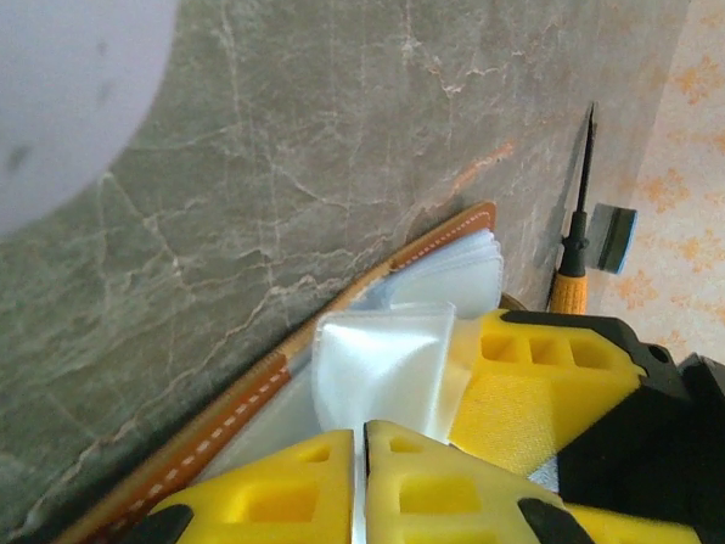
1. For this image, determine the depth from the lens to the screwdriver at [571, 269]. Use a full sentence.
In camera coordinates, the screwdriver at [571, 269] has a depth of 30.8cm.
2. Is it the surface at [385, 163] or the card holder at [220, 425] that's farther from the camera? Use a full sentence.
Seen from the camera, of the surface at [385, 163] and the card holder at [220, 425] the further one is the surface at [385, 163].
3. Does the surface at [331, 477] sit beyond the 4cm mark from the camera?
Yes.
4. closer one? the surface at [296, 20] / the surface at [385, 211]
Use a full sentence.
Looking at the surface at [296, 20] and the surface at [385, 211], the camera sits closer to the surface at [296, 20].
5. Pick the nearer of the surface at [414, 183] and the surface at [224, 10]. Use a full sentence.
Of the surface at [414, 183] and the surface at [224, 10], the lower depth value goes to the surface at [224, 10].
